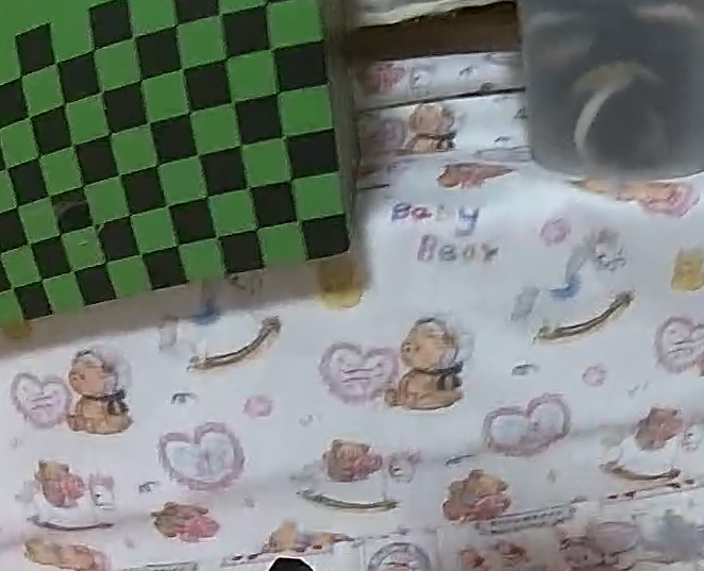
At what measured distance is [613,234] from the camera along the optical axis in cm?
22.1

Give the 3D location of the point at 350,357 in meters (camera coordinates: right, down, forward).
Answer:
(-0.001, 0.026, 0.237)

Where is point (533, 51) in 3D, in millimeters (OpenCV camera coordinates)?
(66, -95, 242)

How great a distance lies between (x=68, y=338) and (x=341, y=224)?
118mm

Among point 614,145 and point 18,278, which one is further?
point 614,145

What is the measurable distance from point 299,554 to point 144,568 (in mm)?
79

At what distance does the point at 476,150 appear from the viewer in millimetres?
305

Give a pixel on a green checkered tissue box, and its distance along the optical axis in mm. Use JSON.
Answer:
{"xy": [105, 111], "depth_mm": 183}

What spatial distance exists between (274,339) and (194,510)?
9.2 cm

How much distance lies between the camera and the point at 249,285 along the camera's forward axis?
229 mm

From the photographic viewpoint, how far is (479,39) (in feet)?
1.009

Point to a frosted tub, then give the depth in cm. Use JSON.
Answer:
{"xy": [616, 57], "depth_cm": 21.8}

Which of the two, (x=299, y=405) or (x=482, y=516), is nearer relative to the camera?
(x=299, y=405)

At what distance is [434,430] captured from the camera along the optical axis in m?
0.249

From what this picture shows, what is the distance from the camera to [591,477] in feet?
0.857

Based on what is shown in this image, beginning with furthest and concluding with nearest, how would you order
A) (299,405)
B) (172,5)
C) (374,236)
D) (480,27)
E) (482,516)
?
(480,27) > (482,516) > (299,405) > (374,236) > (172,5)

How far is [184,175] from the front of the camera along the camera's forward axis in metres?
0.192

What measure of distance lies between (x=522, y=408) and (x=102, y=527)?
19.6 cm

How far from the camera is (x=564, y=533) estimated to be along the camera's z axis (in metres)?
0.249
